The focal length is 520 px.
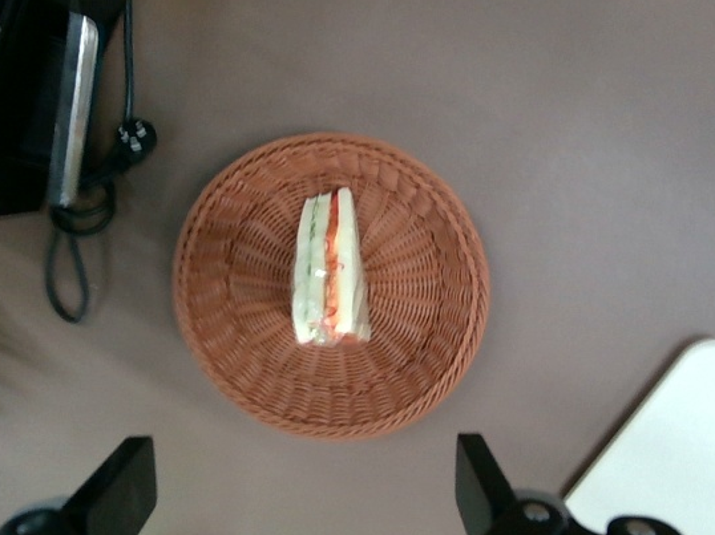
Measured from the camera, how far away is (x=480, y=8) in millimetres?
465

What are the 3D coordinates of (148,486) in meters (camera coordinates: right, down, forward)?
(-0.058, 0.061, 0.143)

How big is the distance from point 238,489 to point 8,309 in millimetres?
323

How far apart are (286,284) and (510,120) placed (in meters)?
0.269

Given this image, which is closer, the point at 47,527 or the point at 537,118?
the point at 47,527

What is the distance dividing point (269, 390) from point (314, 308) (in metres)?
0.155

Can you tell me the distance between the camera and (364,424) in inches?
19.62

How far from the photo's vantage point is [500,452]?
0.551m

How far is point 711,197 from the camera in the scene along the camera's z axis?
1.565 feet

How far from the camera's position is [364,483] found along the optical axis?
57.3 centimetres

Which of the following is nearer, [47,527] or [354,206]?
[47,527]

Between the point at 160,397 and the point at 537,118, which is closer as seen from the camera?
the point at 537,118

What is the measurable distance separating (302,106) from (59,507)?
439 mm

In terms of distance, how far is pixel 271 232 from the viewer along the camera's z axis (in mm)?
511

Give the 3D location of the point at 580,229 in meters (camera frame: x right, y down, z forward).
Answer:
(0.217, -0.038, 0.495)

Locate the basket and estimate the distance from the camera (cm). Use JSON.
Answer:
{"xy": [214, 344], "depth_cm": 51.3}

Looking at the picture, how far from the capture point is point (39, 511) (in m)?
0.106

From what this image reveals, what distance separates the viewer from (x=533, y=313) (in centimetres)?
51.6
